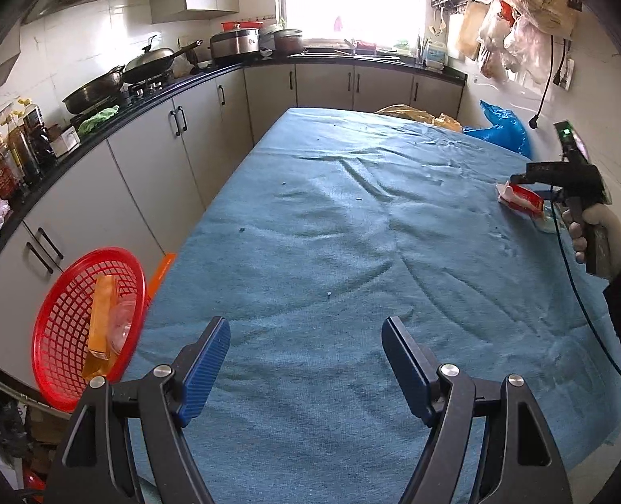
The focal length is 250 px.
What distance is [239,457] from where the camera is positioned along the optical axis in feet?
0.389

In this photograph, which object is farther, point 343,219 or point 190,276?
point 343,219

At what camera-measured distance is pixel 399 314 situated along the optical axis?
0.195 metres

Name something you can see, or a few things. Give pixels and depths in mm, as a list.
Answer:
- kitchen counter [196,80]: 902 mm

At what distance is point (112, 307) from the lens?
22.6 centimetres

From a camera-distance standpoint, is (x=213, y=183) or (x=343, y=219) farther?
(x=213, y=183)

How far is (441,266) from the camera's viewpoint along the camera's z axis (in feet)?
0.747

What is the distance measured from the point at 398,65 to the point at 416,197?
1.393 meters

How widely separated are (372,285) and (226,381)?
0.145 meters

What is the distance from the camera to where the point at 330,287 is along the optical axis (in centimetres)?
21.2

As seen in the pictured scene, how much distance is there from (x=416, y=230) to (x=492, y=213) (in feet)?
0.503

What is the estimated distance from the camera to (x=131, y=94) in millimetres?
725

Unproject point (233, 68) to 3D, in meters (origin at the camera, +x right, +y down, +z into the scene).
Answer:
(-0.466, -1.129, 1.166)

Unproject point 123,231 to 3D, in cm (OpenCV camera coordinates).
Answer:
(-68.6, -7.6, 72.1)

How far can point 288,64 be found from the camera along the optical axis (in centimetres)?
123.7

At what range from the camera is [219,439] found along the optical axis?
0.126 meters

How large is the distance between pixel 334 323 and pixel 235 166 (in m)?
1.572
